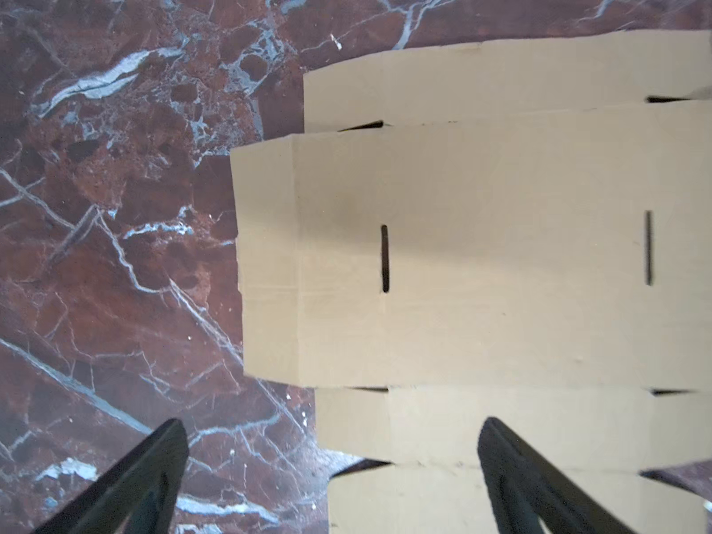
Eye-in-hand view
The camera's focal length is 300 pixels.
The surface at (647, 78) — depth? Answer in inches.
The camera is 7.8 inches from the surface at (647, 78).
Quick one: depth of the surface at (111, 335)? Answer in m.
It's about 0.214 meters away.
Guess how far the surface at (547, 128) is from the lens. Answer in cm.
19.9 centimeters or so.
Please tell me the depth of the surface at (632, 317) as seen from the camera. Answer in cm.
The surface at (632, 317) sits about 20.0 centimeters away.
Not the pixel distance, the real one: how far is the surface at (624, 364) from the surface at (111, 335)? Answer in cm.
Straight line: 35.3 centimeters.
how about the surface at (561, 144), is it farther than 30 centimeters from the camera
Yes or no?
No
